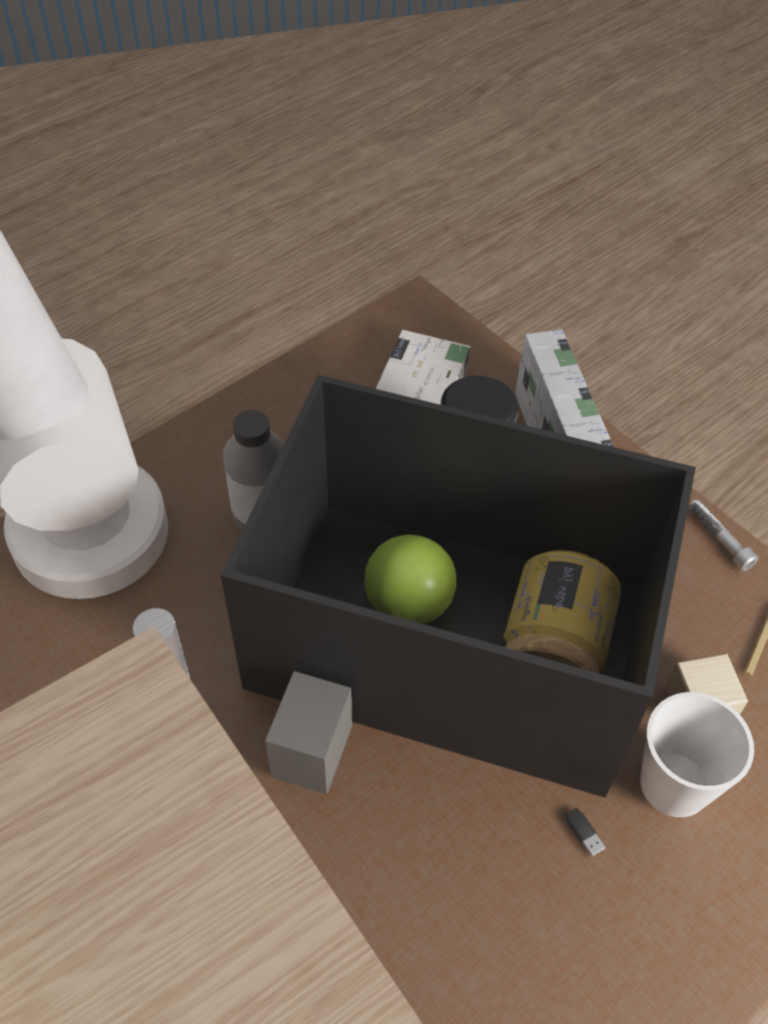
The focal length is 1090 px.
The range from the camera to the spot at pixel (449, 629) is 92.4 cm.
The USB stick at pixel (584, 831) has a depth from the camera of 81.7 cm.
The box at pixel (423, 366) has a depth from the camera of 107.3 cm.
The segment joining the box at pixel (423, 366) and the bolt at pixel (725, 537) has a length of 32.8 cm.
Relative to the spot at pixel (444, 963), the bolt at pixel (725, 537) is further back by 20.4 cm.
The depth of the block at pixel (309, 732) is 79.8 cm.
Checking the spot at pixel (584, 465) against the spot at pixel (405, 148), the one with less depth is the spot at pixel (584, 465).
